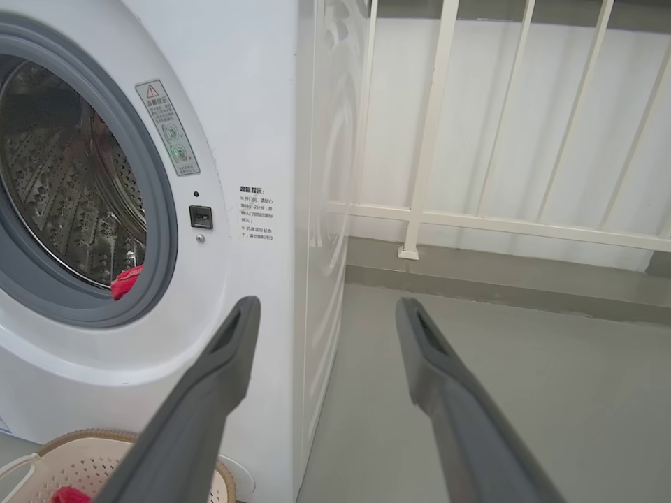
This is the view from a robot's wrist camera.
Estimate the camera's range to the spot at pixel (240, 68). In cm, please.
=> 26.4
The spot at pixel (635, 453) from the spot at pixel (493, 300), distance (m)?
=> 0.573
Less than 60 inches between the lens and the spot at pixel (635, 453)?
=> Yep
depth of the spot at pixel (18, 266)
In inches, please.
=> 17.5
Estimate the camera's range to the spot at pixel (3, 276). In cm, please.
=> 42.1
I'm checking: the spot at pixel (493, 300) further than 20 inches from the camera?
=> Yep
